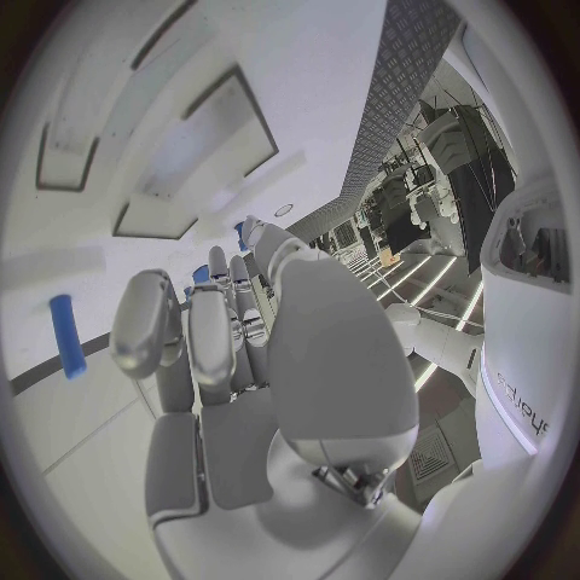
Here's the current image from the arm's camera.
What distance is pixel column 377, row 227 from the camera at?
~265.2 cm

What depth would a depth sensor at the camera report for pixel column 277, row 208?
~15.4 cm

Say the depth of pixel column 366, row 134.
~10.1 cm

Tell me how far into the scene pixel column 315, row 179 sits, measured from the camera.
~13.9 cm

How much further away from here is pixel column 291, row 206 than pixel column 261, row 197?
~4.8 cm

